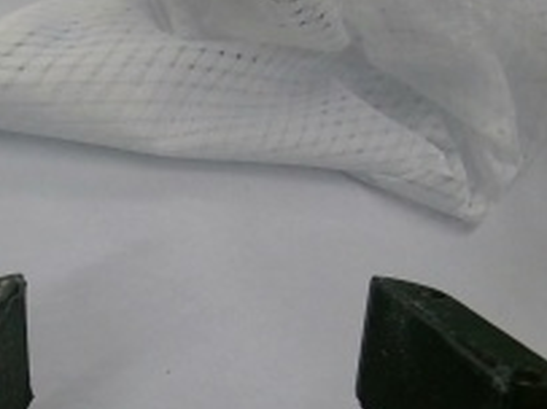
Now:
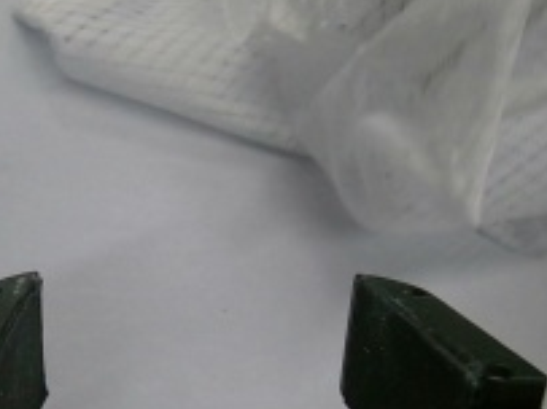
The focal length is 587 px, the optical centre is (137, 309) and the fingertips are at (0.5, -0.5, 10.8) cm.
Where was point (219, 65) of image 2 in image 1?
[154, 86]
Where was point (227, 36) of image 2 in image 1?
[160, 49]
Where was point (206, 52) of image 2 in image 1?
[138, 72]
